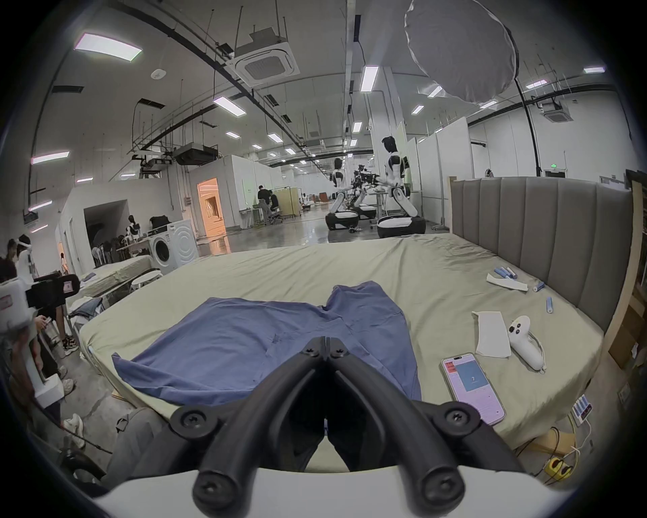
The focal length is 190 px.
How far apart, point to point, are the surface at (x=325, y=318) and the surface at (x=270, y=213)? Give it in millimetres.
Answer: 7476mm
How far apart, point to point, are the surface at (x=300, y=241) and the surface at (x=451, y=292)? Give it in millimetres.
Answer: 3495mm
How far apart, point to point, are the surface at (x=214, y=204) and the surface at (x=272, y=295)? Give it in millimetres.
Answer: 8376mm
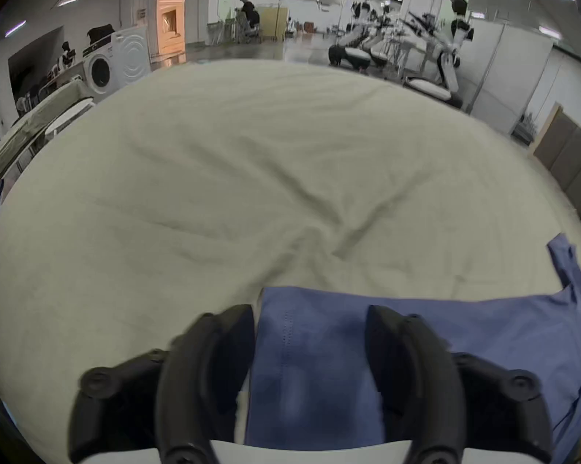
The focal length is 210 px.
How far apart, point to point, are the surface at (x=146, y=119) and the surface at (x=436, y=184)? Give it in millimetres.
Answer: 469mm
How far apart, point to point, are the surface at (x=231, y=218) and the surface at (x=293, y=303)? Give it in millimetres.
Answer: 84mm
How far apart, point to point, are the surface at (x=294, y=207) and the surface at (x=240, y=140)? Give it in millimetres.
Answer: 125mm
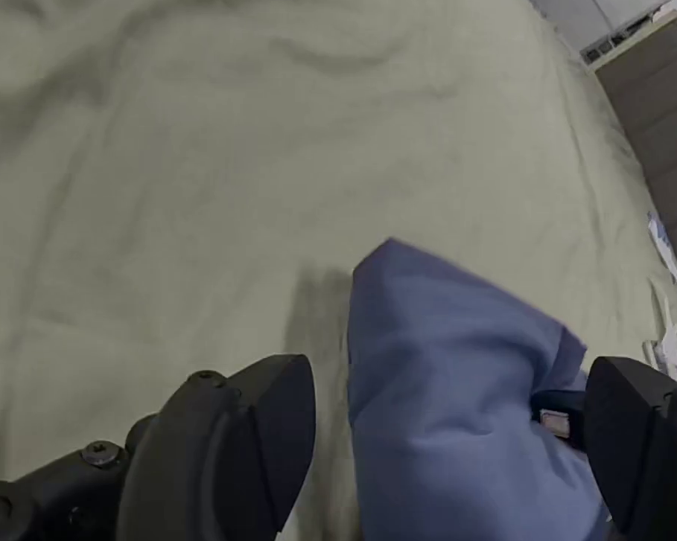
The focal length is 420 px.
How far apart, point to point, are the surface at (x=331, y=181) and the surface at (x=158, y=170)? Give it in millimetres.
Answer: 93mm
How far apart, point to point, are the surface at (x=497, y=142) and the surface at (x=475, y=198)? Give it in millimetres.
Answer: 105mm
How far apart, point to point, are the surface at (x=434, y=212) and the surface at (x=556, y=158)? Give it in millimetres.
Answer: 322mm
